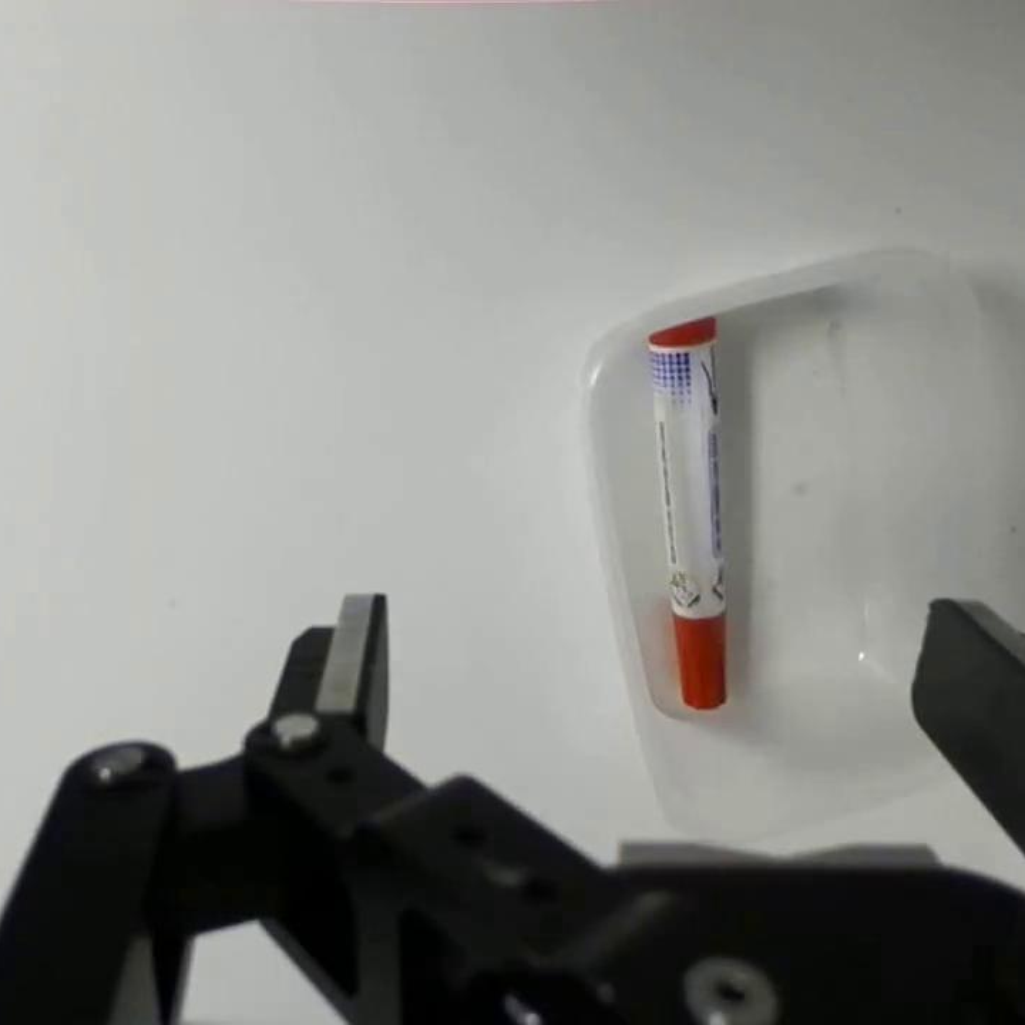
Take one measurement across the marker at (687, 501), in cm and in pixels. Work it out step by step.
True size ≈ 12.5 cm
Opposite edges: (681, 323), (696, 710)
Size in the image = √((696 − 681)² + (710 − 323)²) = 387 px
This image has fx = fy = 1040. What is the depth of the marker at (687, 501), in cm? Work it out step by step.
Depth = focal length × true size ÷ size in the image = 1040 × 12.5 ÷ 387 = 33.6 cm
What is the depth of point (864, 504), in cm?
33.8
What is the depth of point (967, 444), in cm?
33.6
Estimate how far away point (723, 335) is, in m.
0.315
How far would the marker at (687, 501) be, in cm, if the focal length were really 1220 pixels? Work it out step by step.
Depth = focal length × true size ÷ size in the image = 1220 × 12.5 ÷ 387 = 39.4 cm
